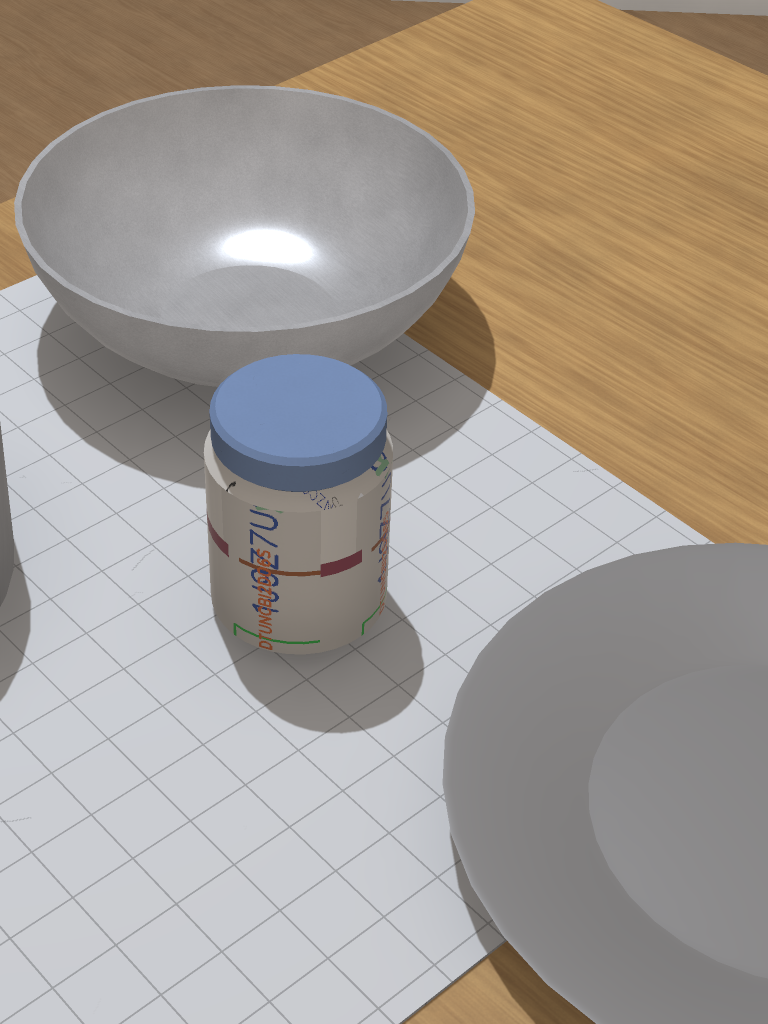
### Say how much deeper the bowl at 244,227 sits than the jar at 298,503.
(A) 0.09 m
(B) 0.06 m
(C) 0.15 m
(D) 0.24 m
D

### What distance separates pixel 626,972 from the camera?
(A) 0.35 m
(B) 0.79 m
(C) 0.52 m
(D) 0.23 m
C

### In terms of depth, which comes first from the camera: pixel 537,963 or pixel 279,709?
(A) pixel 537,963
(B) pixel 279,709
A

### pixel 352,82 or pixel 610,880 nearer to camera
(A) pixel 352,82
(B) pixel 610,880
B

